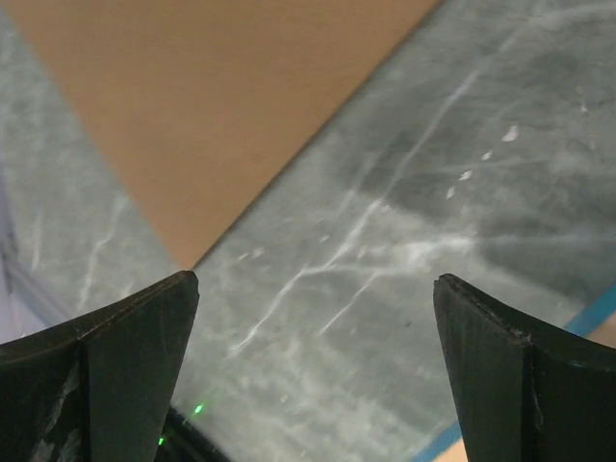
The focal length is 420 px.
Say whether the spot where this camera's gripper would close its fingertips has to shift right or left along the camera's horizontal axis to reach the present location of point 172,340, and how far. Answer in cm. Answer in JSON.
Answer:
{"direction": "left", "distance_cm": 4.3}

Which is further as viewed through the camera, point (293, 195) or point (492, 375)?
point (293, 195)

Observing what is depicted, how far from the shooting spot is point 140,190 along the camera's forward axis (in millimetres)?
280

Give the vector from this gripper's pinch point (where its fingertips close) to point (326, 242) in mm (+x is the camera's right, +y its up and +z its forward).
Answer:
(6, 13, 53)

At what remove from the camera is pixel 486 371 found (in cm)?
9.6

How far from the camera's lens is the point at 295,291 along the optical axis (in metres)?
0.23

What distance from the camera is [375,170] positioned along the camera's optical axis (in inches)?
6.81

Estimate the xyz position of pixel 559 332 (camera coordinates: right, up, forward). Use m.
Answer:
(0.054, -0.022, 0.086)

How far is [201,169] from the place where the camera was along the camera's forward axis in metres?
0.24

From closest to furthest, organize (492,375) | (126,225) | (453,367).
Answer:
(492,375), (453,367), (126,225)

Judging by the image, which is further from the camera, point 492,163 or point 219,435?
point 219,435

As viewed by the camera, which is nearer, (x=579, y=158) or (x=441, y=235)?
(x=579, y=158)

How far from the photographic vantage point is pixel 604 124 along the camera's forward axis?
0.396ft

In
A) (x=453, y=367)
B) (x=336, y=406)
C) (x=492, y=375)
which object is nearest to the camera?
(x=492, y=375)

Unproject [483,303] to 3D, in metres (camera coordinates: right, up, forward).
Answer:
(0.046, -0.019, 0.106)

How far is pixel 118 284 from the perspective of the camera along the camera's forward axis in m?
0.35

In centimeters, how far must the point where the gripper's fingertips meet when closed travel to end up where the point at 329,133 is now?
6.8

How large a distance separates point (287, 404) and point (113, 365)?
196 millimetres

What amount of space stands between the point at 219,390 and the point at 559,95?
288mm

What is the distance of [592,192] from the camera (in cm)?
12.9

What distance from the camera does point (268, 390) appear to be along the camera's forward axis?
0.28 metres

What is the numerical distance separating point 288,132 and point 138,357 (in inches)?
4.68

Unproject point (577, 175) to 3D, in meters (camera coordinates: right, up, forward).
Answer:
(0.087, 0.018, 0.130)

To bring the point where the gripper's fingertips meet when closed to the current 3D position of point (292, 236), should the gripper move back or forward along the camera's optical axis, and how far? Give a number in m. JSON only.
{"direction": "forward", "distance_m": 0.065}

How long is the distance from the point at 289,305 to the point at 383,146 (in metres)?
0.11

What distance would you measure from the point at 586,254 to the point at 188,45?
0.649 ft

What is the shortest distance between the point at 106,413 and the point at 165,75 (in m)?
0.19
